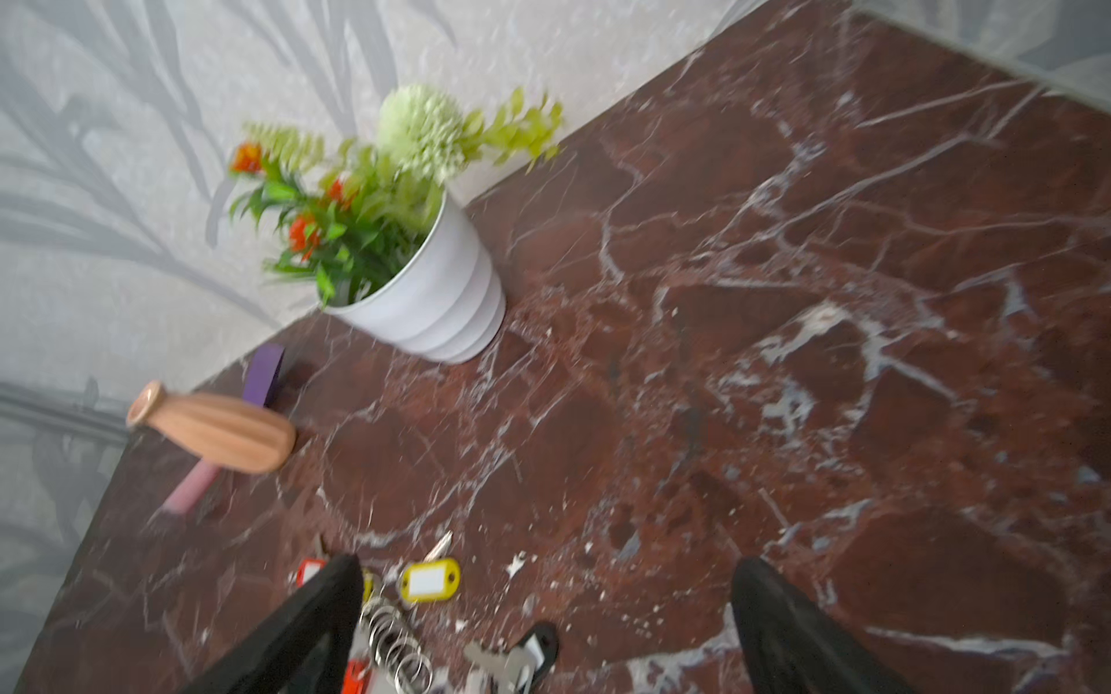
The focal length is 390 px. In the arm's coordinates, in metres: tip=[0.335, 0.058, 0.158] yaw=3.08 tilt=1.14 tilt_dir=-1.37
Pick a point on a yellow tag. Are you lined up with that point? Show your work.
Yellow tag: pixel (430, 582)
Spot straight below the gripper: (675, 606)
Offset right in the picture ≈ -0.162 m
Offset up in the picture ≈ 0.018 m
Picture right, in the arm's axes = (cos(yaw), sin(yaw)) = (cos(3.08), sin(3.08)) = (-0.998, 0.062)
Picture up, in the arm's axes = (-sin(yaw), cos(yaw)) = (-0.062, -0.998)
Move = offset right × picture right + offset up × picture up = -0.162 × (-0.998, 0.062) + 0.018 × (-0.062, -0.998) = (0.161, -0.028) m
New position = tip + move = (0.335, 0.058) + (0.161, -0.028) = (0.496, 0.030) m
Length of the move = √(0.161² + (-0.028)²) = 0.163 m
Lined up (within 0.02 m)? 0.163 ≥ 0.02, so no
